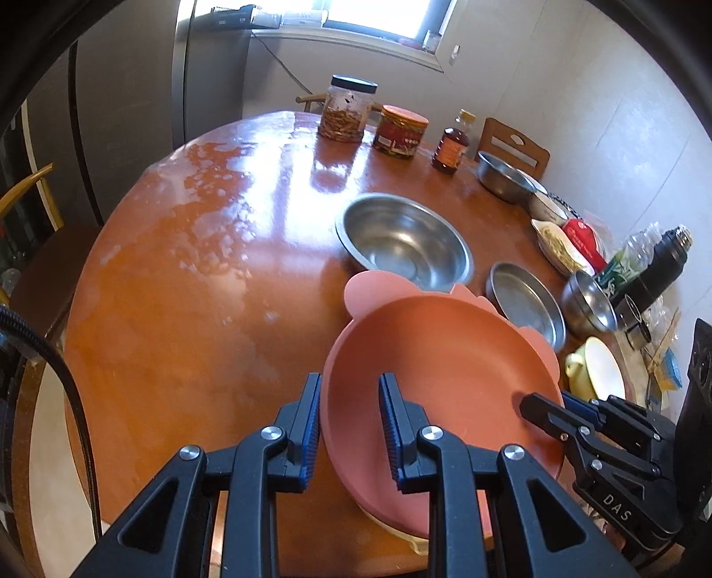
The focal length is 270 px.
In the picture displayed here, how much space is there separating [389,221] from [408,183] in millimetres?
181

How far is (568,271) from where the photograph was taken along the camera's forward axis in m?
0.383

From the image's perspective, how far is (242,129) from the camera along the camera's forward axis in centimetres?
43.8

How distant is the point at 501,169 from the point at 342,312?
61.0 centimetres

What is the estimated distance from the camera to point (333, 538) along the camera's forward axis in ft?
0.431

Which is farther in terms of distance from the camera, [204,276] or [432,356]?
[204,276]

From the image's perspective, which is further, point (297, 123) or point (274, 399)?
point (297, 123)

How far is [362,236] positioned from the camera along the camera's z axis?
0.950 ft

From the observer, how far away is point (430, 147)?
0.619m

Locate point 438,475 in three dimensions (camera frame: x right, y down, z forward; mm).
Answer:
(23, 45, 62)

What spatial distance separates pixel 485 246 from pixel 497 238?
0.190 feet

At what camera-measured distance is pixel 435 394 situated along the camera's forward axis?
0.150 metres

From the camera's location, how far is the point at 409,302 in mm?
150

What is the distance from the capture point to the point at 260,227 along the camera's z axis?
27.5 cm

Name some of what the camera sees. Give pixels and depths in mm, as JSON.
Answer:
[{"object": "pink plate", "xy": [440, 378], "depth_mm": 155}, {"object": "round wooden table", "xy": [200, 289], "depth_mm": 214}]

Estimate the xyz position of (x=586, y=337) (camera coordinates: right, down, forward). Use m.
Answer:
(0.364, 0.043, 0.309)

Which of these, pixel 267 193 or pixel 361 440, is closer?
pixel 361 440

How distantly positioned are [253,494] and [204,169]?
420 millimetres
